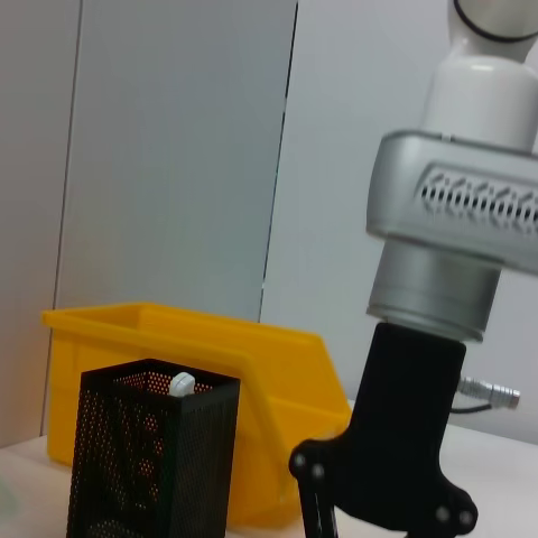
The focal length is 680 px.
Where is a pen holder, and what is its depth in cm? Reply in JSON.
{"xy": [150, 460], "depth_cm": 37.6}
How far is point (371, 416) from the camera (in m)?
0.309
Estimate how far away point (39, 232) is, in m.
0.574
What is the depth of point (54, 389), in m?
0.542
